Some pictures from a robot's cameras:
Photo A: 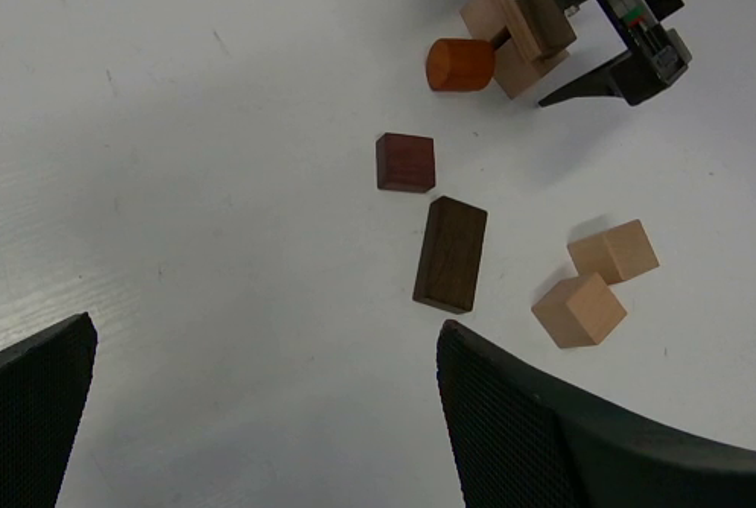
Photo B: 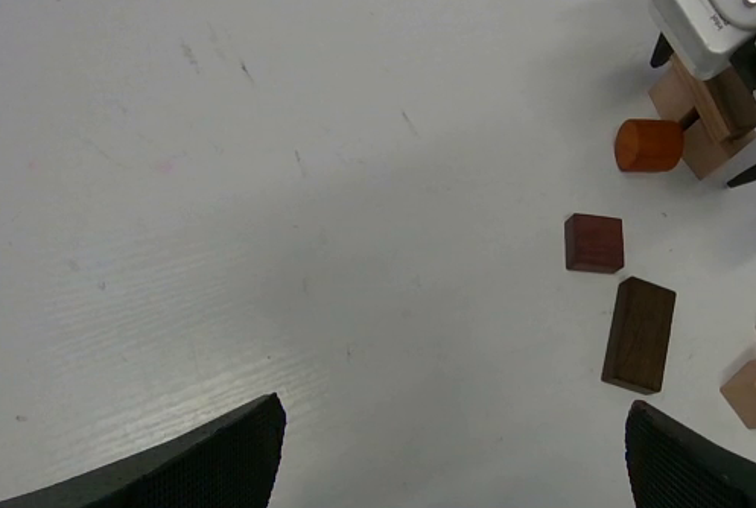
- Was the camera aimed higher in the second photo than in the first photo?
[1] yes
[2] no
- 1
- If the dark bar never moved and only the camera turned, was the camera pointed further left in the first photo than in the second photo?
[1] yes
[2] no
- 2
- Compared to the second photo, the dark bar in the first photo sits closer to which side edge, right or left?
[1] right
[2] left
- 2
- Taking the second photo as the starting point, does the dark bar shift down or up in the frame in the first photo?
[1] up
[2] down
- 1
